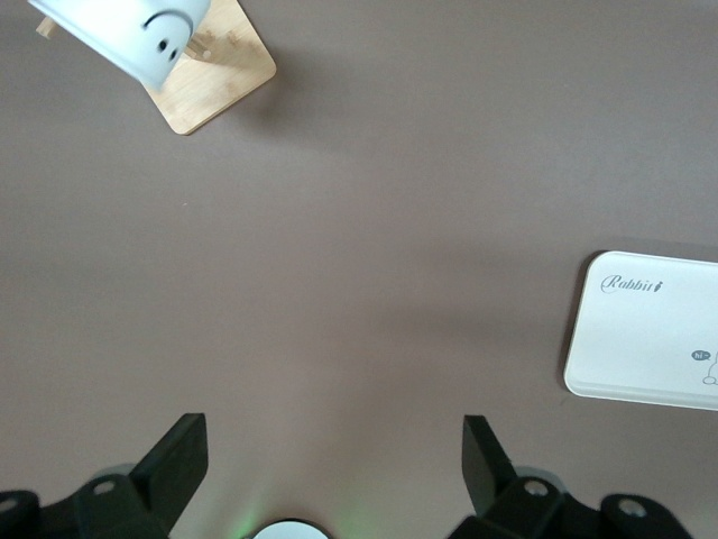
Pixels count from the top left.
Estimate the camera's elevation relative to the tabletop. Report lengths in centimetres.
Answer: 60.7 centimetres.
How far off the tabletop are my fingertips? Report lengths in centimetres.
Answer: 45.9 centimetres.
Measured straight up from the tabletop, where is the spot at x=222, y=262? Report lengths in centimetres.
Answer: 0.0 centimetres.
